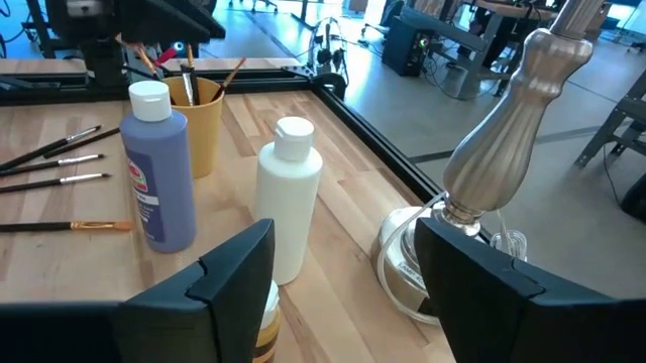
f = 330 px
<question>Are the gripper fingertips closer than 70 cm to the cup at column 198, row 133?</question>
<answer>Yep.</answer>
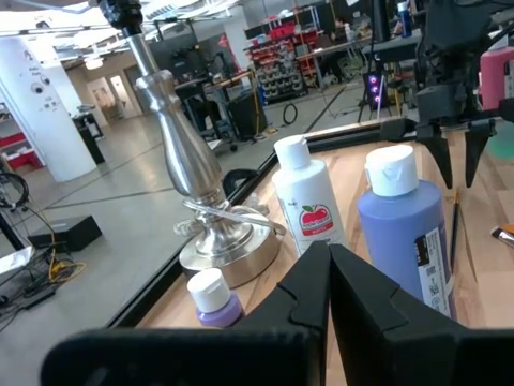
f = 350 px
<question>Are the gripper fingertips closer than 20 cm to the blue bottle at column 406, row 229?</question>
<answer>Yep.</answer>
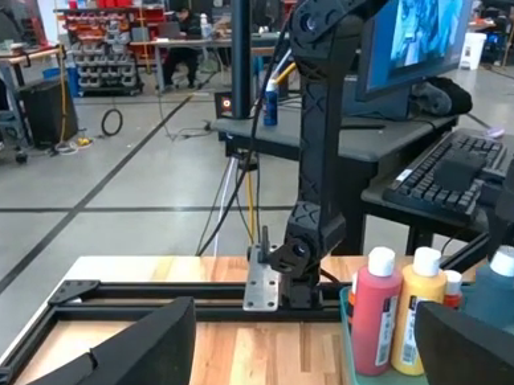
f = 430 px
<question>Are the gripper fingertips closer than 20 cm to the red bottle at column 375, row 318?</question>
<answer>Nope.</answer>
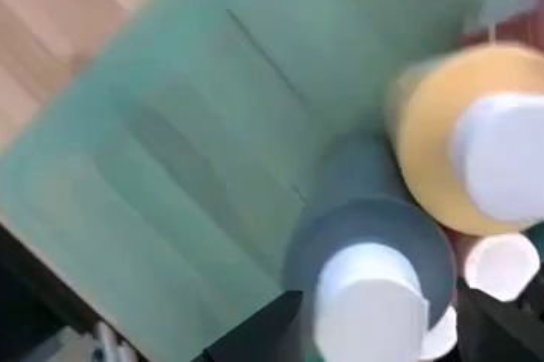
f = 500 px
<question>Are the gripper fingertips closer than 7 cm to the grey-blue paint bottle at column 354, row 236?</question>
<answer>Yep.</answer>
